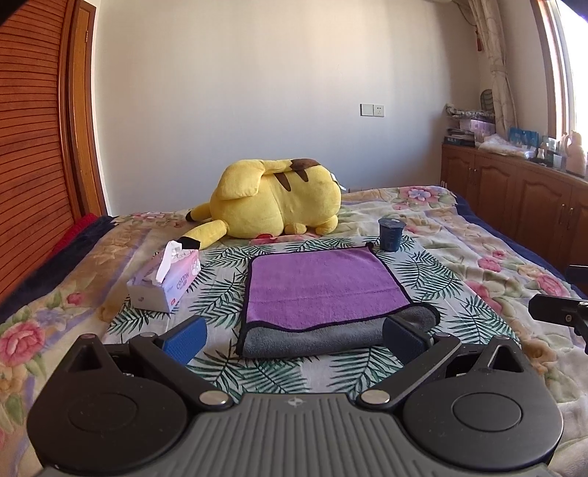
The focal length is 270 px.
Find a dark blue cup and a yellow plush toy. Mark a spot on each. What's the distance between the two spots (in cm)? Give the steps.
Dark blue cup: at (391, 235), depth ≈ 60.1 cm
Yellow plush toy: at (276, 207), depth ≈ 74.2 cm
Offset in the image plane ≈ 28.7 cm
Depth offset = 74.2 - 60.1 = 14.1 cm
Total distance = sqrt(offset in the image plane^2 + depth offset^2) = sqrt(28.7^2 + 14.1^2) = 32.0 cm
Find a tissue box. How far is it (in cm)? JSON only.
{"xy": [165, 281], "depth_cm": 41.8}
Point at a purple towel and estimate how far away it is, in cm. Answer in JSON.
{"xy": [320, 286], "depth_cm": 49.0}
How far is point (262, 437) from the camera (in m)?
0.047
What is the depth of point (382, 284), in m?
0.483
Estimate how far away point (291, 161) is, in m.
0.755
